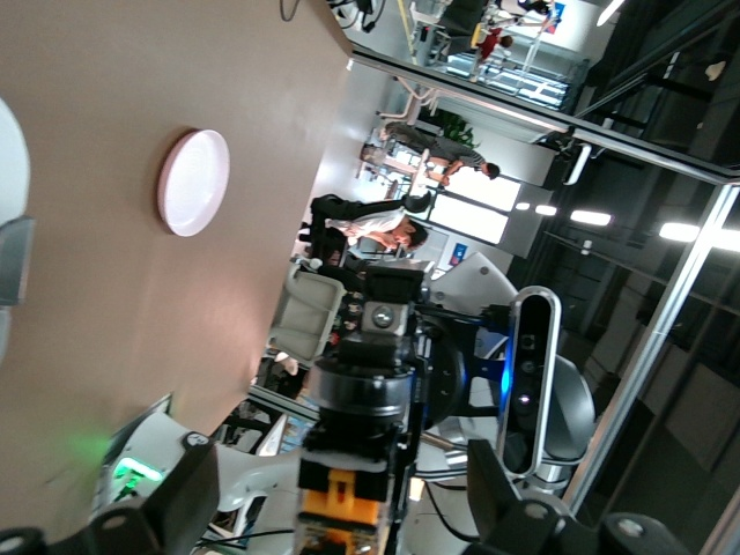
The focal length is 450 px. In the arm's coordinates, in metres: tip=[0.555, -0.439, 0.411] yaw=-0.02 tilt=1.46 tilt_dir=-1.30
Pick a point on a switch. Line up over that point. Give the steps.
Switch: at (350, 491)
Going straight down, the gripper lands at: (345, 451)
Offset right in the picture ≈ -0.007 m
Offset up in the picture ≈ 0.021 m, ignoring height (the point only appears below the landing spot because of the viewpoint)
Picture right, in the arm's axes = (cos(yaw), sin(yaw)) = (cos(-0.02), sin(-0.02)) = (1.000, -0.020)
Picture up, in the arm's axes = (-sin(yaw), cos(yaw)) = (0.020, 1.000)
Move = offset right × picture right + offset up × picture up = -0.007 × (1.000, -0.020) + 0.021 × (0.020, 1.000) = (-0.007, 0.021) m
Target = tip + move = (0.555, -0.439) + (-0.007, 0.021) = (0.548, -0.418) m
Distance to move = √((-0.007)² + 0.021²) = 0.022 m
Lined up before moving (within 0.02 m)? 0.022 ≥ 0.02, so no
